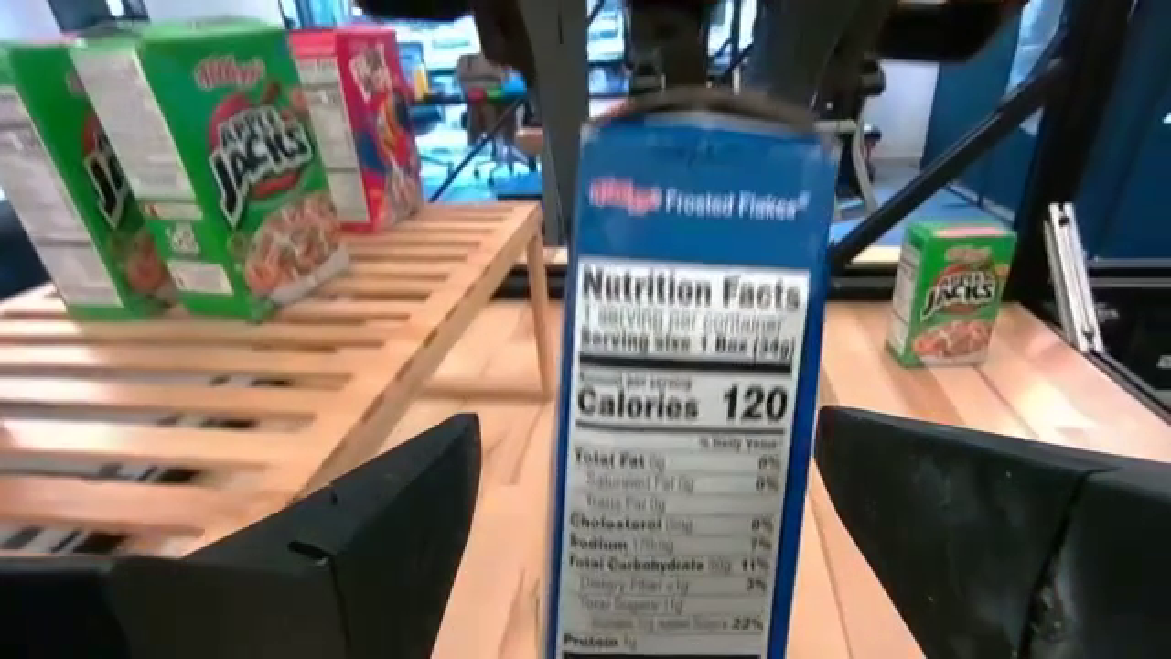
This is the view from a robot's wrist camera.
Operator: Along the viewing direction, how far away is the green cereal box at <957, 255>?
[A] 38.8 inches
[B] 19.1 inches
[C] 78.8 inches
Robot: B
Operator: How long is the green cereal box at <957, 255> please?
[A] 4.9 inches
[B] 0.6 inches
[C] 1.2 inches
[D] 2.4 inches
Robot: A
